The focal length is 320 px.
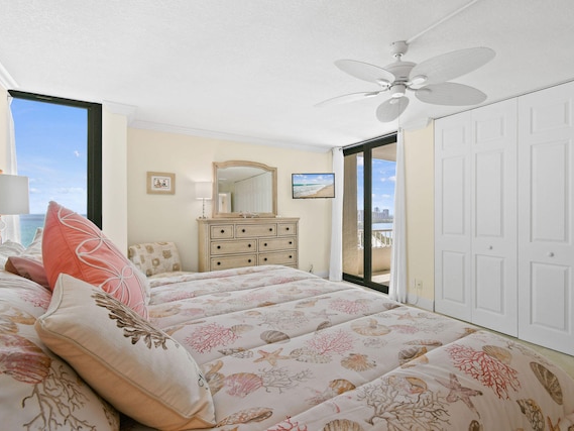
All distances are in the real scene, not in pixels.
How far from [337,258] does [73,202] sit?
156 inches

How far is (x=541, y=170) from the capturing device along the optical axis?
9.63ft

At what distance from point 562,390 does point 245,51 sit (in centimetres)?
257

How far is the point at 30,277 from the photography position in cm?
127

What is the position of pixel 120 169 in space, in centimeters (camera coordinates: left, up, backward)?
(185, 52, -362)

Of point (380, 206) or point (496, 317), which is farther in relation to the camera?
point (380, 206)

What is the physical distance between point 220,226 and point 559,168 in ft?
12.5

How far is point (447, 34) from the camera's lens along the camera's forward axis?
6.66ft

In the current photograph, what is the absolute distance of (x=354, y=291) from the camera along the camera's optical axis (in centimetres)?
203

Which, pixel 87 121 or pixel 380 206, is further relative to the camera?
pixel 380 206

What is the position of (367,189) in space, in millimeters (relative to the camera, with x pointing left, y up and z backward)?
(-1354, 437, -5238)

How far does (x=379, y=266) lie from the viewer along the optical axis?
18.4 feet

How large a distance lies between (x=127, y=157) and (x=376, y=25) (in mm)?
3444

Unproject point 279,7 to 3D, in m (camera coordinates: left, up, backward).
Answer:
(0.04, 1.21, -1.84)

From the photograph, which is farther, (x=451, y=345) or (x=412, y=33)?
(x=412, y=33)

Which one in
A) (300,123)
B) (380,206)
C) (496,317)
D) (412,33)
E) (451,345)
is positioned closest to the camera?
(451,345)

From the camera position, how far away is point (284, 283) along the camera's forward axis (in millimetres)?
2235

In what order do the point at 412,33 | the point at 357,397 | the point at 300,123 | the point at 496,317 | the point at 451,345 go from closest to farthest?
the point at 357,397 → the point at 451,345 → the point at 412,33 → the point at 496,317 → the point at 300,123

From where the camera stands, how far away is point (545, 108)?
113 inches

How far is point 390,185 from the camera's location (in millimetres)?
5129

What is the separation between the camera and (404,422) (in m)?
0.79

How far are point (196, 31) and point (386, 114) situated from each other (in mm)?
1452

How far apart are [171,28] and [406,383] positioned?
7.64 ft
